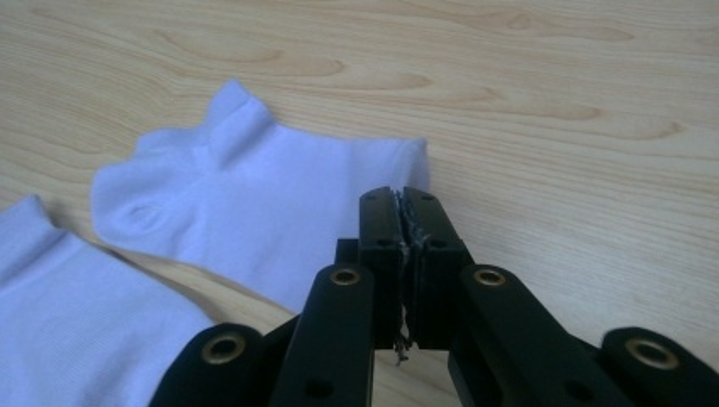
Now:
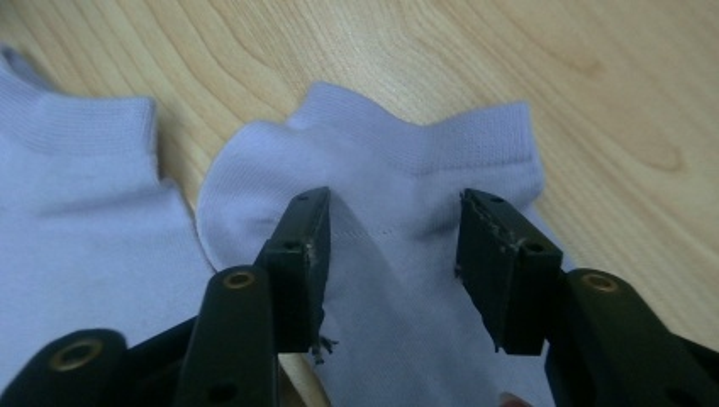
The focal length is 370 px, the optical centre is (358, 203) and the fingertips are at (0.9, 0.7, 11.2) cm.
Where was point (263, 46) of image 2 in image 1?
[95, 146]
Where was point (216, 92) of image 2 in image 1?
[78, 180]
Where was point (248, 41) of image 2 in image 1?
[85, 148]
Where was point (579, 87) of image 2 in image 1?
[274, 65]
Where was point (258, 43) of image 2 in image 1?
[92, 146]
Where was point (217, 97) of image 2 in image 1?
[80, 182]
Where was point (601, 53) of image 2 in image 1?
[278, 46]
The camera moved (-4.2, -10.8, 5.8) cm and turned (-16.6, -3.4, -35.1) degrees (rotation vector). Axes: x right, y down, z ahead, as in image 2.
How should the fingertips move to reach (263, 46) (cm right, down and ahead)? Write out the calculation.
Match in image 1: (95, 146)
Lens distortion: small
Corrected for the turn = (95, 146) rotated by (16.6, 3.4, 35.1) degrees = (211, -120)
Parallax in y = -120 - 46 = -166 px
Pixels from centre = -120 - 203 = -323 px
Depth = (focal length * move down - pixels from centre * move ahead) / parallax = (370 * (-10.8) - (-323) * 5.8) / (-166) = (-3996 - (-1873.4)) / (-166) = -2122.6 / (-166) = 12.8 cm
Right of the camera = (x - centre x) * depth / focal length = (263 - 358) * 12.8 / 370 = -3.3 cm
Down from the camera = (y - centre y) * depth / focal length = (46 - 203) * 12.8 / 370 = -5.4 cm
From the fingertips = (right, down, depth) - fingertips = (-3.3, -5.4, 12.8) - (0.9, 0.7, 11.2) = (-4.2, -6.1, 1.6) cm
Would closing now pinch that exact spot? no
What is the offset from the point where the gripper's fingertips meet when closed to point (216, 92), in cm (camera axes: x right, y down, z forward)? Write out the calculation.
Match in image 1: (78, 180)
Lens distortion: small
Corrected for the turn = (78, 180) rotated by (16.6, 3.4, 35.1) degrees = (179, -93)
Parallax in y = -93 - 92 = -185 px
Pixels from centre = -93 - 203 = -296 px
Depth = (focal length * move down - pixels from centre * move ahead) / parallax = (370 * (-10.8) - (-296) * 5.8) / (-185) = (-3996 - (-1716.8)) / (-185) = -2279.2 / (-185) = 12.3 cm
Right of the camera = (x - centre x) * depth / focal length = (216 - 358) * 12.3 / 370 = -4.7 cm
Down from the camera = (y - centre y) * depth / focal length = (92 - 203) * 12.3 / 370 = -3.7 cm
From the fingertips = (right, down, depth) - fingertips = (-4.7, -3.7, 12.3) - (0.9, 0.7, 11.2) = (-5.6, -4.4, 1.1) cm
Would closing now pinch that exact spot? no
